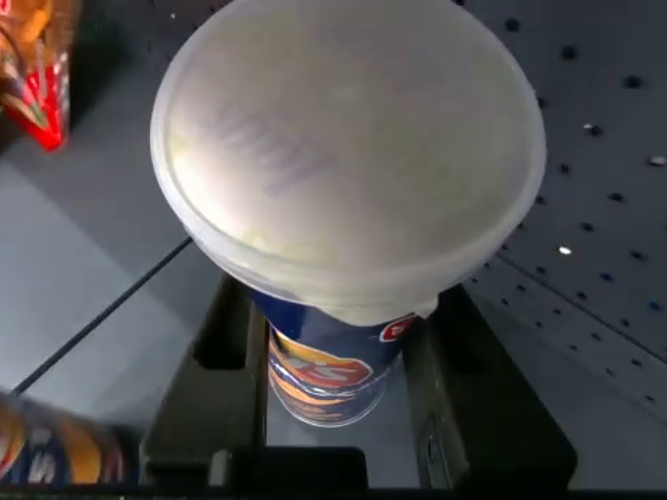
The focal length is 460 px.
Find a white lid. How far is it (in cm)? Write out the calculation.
Location: (348, 132)
Endpoints: (153, 154), (544, 154)
Span in the image = 544 - 153 = 391 px
Real span ~ 6.1 cm
Distance = focal length * real span / span in the image = 460 * 6.1 / 391 = 7.2 cm
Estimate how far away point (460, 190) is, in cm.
6.7
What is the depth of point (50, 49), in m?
0.360
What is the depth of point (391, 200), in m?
0.067
